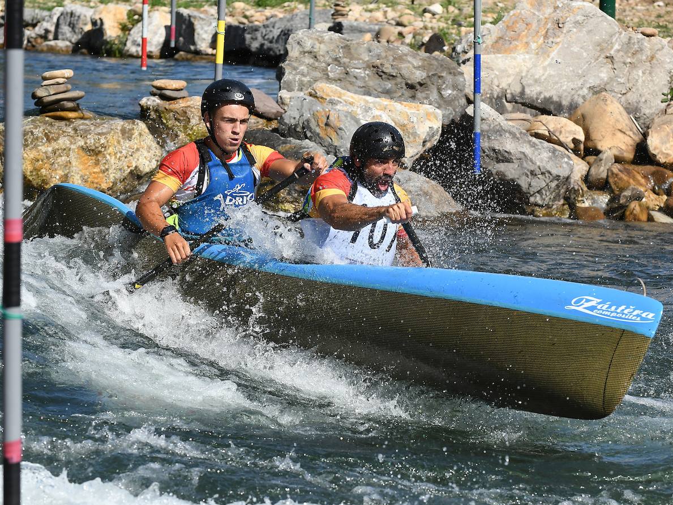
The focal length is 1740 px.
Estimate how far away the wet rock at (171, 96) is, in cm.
1979.7
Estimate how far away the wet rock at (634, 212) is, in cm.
1882.8
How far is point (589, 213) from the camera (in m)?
19.03
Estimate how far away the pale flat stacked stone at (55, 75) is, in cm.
1859.4
